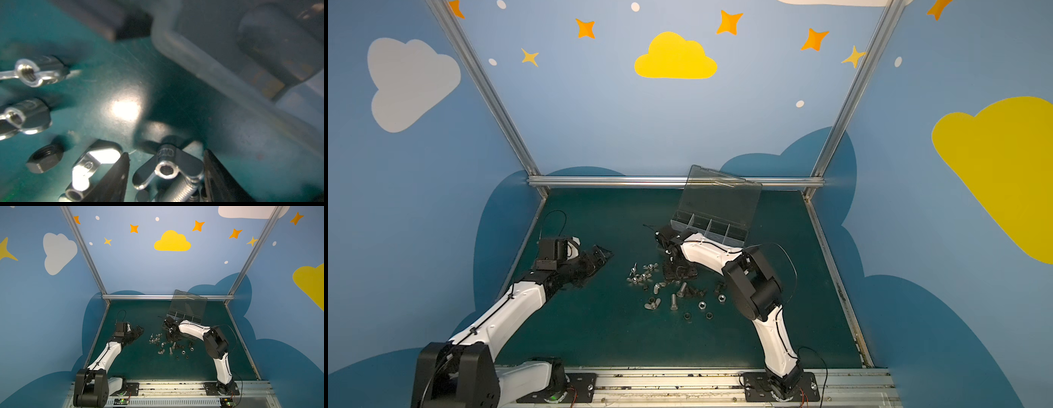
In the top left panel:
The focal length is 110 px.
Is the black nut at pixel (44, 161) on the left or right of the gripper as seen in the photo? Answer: Left.
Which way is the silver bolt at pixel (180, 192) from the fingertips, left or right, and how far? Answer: 1.5 cm right.
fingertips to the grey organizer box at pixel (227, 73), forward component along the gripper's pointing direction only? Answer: 0.9 cm.
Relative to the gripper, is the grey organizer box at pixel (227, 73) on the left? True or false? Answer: False.
